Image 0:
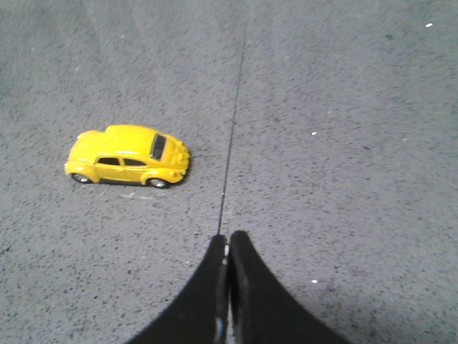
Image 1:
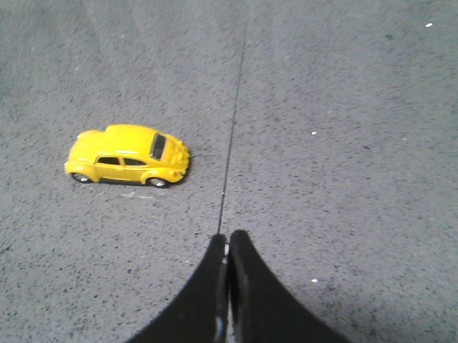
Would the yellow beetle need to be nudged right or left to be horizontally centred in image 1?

Right.

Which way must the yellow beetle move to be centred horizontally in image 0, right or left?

Right.

